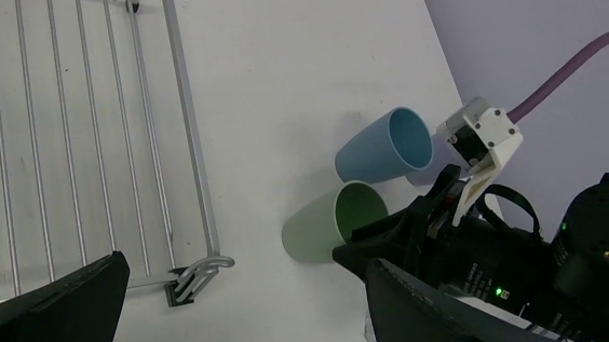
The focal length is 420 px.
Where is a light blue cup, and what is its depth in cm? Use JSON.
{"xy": [394, 158], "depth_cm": 47.0}
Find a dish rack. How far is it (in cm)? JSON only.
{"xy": [41, 145], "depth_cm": 36.9}
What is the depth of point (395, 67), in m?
0.687
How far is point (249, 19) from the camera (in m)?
0.538
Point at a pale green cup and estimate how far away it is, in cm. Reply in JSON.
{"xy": [320, 228], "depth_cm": 41.2}
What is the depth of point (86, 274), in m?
0.121
